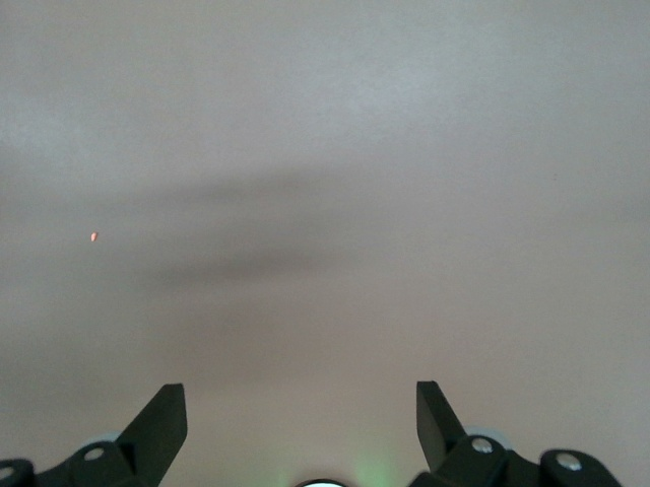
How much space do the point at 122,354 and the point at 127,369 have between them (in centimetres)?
2.8

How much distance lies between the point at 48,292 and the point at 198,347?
23.6 cm

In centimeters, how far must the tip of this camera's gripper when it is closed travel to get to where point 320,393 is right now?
51.0

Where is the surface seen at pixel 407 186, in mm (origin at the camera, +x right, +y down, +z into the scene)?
(111, -82, 544)

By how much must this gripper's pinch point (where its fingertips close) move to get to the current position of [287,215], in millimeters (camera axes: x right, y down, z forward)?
(-45, -101, 391)

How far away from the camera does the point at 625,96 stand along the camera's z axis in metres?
0.512

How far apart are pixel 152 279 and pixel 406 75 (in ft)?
1.499

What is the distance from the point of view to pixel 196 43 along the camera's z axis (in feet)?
1.606

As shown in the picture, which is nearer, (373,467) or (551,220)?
(551,220)

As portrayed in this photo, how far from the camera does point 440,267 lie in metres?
0.579

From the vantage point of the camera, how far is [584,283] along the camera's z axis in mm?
587

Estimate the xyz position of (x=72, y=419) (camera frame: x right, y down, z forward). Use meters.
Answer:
(-0.428, 0.293, 0.653)

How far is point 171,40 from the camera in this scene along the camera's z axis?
19.21 inches

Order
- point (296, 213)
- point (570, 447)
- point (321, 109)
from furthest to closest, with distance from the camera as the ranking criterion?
point (570, 447) > point (296, 213) > point (321, 109)

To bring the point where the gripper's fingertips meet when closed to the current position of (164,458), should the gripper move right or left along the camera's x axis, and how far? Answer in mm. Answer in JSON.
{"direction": "left", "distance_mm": 43}

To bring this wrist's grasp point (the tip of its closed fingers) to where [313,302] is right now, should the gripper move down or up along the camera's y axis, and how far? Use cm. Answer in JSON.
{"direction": "down", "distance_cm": 2.7}

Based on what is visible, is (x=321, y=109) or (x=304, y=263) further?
(x=304, y=263)

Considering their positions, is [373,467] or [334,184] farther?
[373,467]

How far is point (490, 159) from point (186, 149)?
0.412 metres

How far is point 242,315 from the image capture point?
1.965 feet

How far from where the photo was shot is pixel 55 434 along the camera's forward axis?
0.661 meters

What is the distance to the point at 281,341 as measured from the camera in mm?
612

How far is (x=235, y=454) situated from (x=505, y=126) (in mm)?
673

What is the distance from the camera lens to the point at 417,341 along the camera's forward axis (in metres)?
0.614

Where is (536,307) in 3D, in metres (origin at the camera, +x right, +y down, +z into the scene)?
(0.321, 0.097, 0.599)

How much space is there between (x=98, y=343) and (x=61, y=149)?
11.65 inches

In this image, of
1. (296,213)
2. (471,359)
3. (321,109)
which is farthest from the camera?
(471,359)
